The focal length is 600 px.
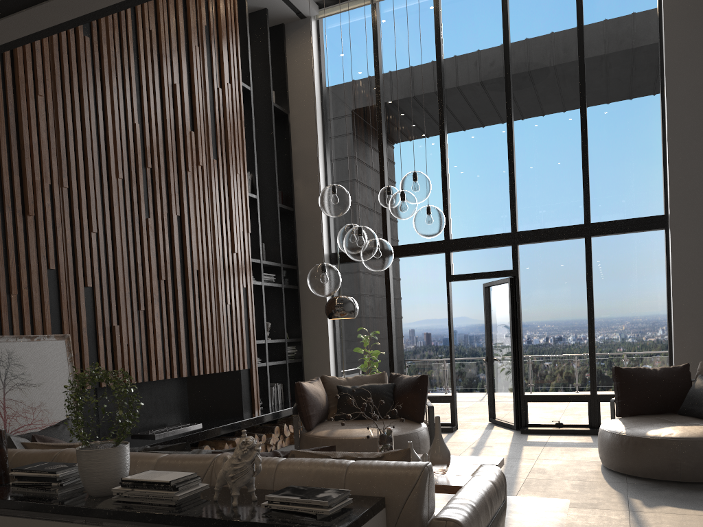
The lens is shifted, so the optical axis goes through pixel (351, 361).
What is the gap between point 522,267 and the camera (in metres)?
7.60

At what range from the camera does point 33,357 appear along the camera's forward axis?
14.5ft

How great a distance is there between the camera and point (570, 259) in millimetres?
7366

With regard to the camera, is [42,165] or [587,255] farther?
[587,255]

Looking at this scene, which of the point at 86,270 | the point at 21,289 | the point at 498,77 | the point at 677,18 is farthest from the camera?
the point at 498,77

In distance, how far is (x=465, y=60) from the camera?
7.74 m

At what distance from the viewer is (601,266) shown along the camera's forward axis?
285 inches

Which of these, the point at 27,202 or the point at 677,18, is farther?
the point at 677,18

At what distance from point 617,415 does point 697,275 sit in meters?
2.04

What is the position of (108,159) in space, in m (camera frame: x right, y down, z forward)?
(-2.09, -1.74, 5.19)

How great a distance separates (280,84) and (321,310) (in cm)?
325

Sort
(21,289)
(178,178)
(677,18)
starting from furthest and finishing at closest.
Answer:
(677,18)
(178,178)
(21,289)

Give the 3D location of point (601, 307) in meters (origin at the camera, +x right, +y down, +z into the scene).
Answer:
(3.02, -0.65, 7.26)

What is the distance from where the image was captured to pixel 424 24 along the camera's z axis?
7921mm

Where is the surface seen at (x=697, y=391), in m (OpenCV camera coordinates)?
(3.14, 0.27, 5.45)

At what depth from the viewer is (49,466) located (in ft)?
9.04

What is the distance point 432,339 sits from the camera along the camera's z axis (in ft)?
26.7

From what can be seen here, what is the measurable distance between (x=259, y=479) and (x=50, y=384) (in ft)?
8.98

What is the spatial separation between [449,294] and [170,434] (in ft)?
13.1

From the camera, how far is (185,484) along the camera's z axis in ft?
7.80

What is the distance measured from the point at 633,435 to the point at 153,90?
538cm

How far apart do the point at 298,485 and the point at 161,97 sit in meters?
4.85

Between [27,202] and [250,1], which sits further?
[250,1]
